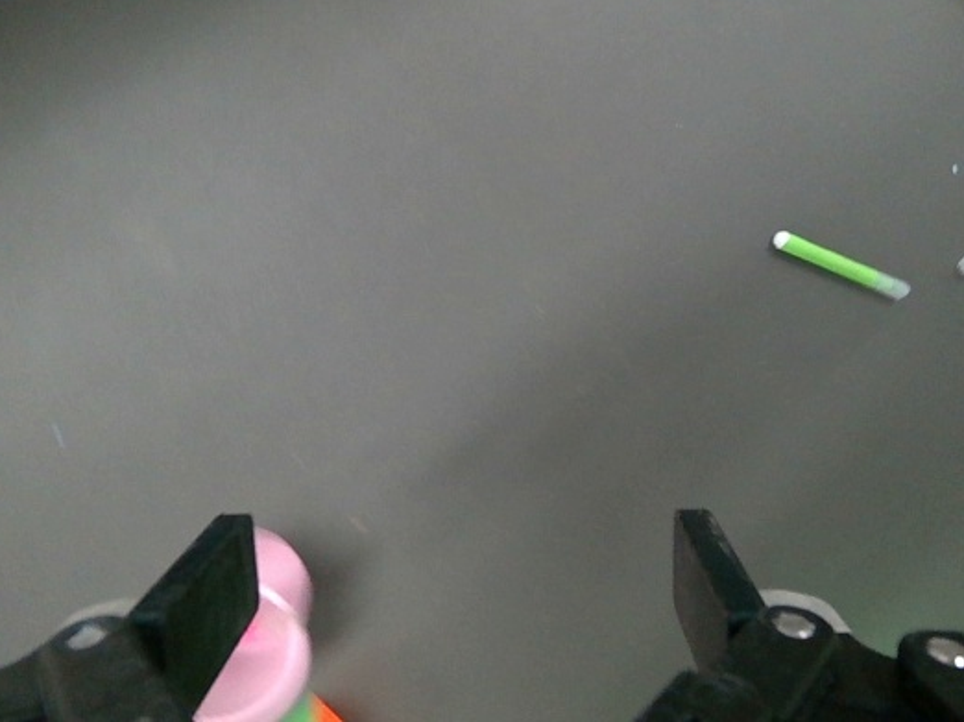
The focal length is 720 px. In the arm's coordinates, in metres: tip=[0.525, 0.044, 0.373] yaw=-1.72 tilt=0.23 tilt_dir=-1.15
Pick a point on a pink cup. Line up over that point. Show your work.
Pink cup: at (276, 650)
Where the gripper would land: (400, 390)
Error right in the picture ≈ -0.083 m
Error up in the picture ≈ -0.155 m
Picture right, in the arm's axes = (cos(yaw), sin(yaw)) = (cos(-1.72), sin(-1.72)) = (-0.149, -0.989)
Picture up, in the arm's axes = (-sin(yaw), cos(yaw)) = (0.989, -0.149)
Move = error right × picture right + error up × picture up = -0.083 × (-0.149, -0.989) + (-0.155) × (0.989, -0.149) = (-0.141, 0.105) m
Goal = tip + move = (0.525, 0.044) + (-0.141, 0.105) = (0.384, 0.149) m
Distance to move = √((-0.141)² + 0.105²) = 0.176 m
Already lined up (within 0.02 m)? 0.176 ≥ 0.02, so no
